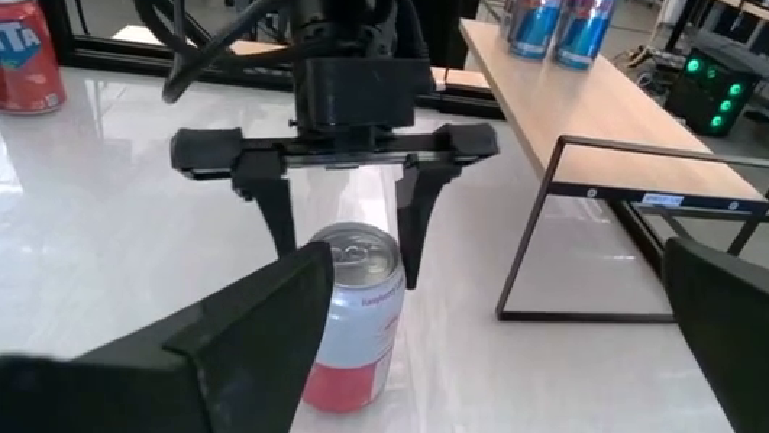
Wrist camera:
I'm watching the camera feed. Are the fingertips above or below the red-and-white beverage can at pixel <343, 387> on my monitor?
above
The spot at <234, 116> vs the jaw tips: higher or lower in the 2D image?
higher
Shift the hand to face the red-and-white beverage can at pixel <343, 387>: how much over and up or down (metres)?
0.077m to the left, then 0.161m down
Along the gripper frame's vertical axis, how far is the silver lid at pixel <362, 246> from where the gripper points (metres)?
0.071m down
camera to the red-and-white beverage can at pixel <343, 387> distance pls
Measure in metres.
0.290m
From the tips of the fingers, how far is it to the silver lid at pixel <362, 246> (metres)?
0.175m
